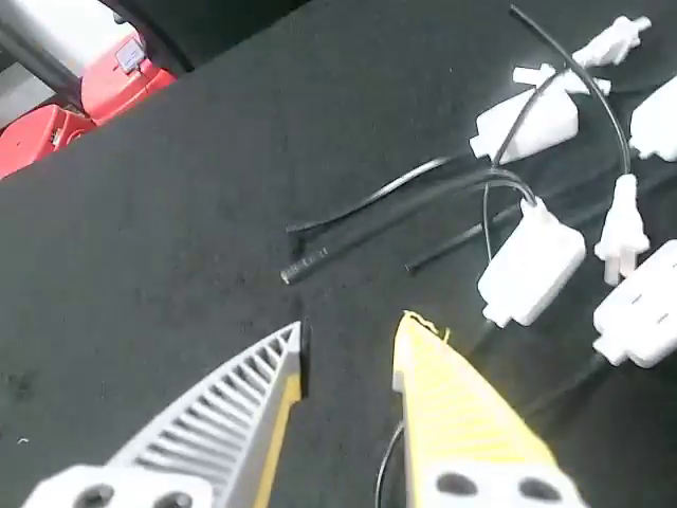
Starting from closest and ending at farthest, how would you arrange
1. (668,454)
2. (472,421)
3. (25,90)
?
(472,421), (668,454), (25,90)

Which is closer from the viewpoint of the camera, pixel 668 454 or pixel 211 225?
pixel 668 454

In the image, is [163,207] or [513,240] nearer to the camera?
[513,240]

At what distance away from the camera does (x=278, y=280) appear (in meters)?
0.316

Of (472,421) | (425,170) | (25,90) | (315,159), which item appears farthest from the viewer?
(25,90)

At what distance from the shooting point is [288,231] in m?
0.330

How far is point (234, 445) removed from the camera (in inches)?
3.35

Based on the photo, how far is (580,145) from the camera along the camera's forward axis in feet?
0.867

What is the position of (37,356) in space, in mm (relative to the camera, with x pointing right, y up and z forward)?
(-233, -87, 389)

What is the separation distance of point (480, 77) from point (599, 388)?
0.649ft

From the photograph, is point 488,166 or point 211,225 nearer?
point 488,166

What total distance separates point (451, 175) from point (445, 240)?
0.044 m

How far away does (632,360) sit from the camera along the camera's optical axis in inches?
8.44

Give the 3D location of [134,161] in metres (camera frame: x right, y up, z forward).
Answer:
(-0.176, 0.079, 0.441)

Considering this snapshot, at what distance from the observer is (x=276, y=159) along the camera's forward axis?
0.363 m

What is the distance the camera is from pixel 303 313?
0.298 metres

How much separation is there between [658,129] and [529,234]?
0.086 metres

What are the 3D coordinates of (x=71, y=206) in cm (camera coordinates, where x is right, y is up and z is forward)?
(-24.0, 3.9, 45.4)

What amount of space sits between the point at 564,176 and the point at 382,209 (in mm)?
103

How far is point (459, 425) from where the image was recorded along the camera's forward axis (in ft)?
0.291

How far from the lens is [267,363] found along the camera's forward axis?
11.4 cm

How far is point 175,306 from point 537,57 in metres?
0.292

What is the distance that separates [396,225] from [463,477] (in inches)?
8.90
